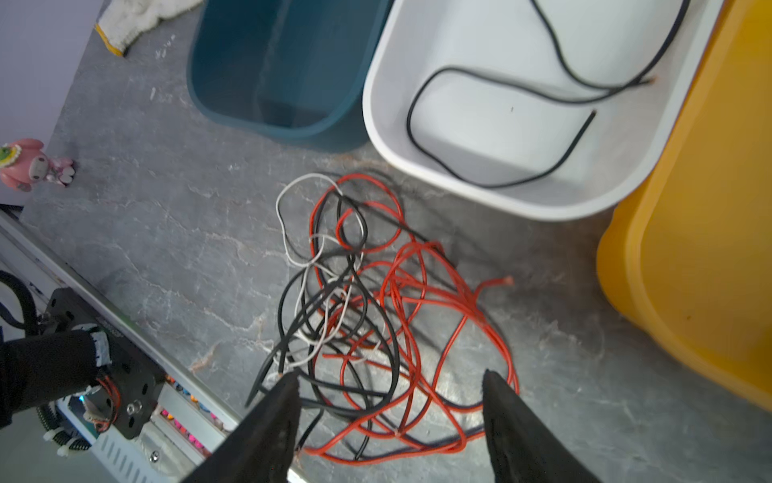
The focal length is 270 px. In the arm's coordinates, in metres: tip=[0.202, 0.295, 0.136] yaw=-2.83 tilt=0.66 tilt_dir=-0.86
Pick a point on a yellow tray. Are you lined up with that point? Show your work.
Yellow tray: at (684, 250)
Spot straight below the gripper: (433, 321)
Offset right in the image ~ 0.162 m
Offset up in the image ~ 0.048 m
Image right, in the arm's axes = (cos(yaw), sin(yaw)) = (cos(-2.83), sin(-2.83)) = (-0.952, -0.307)
Image up, in the arm's axes = (-sin(yaw), cos(yaw)) = (0.307, -0.952)
Move = offset right * image right + offset up * image up = 0.162 * (-0.952, -0.307) + 0.048 * (0.307, -0.952) = (-0.139, -0.095) m
Target = tip + move = (0.202, 0.295) + (-0.139, -0.095) = (0.063, 0.200) m
Length of the move = sqrt((-0.139)**2 + (-0.095)**2) = 0.168 m
Lined up (within 0.02 m)? 0.168 >= 0.02, so no
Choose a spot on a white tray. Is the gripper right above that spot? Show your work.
White tray: at (499, 135)
Spot straight below the gripper: (433, 321)
Offset right in the image ~ 0.056 m
Offset up in the image ~ 0.134 m
Image right, in the arm's axes = (cos(yaw), sin(yaw)) = (cos(-2.83), sin(-2.83)) = (-0.952, -0.307)
Image up, in the arm's axes = (-sin(yaw), cos(yaw)) = (0.307, -0.952)
Move = offset right * image right + offset up * image up = 0.056 * (-0.952, -0.307) + 0.134 * (0.307, -0.952) = (-0.012, -0.145) m
Target = tip + move = (0.202, 0.295) + (-0.012, -0.145) = (0.190, 0.150) m
Length of the move = sqrt((-0.012)**2 + (-0.145)**2) = 0.145 m
Lined up (within 0.02 m)? 0.145 >= 0.02, so no
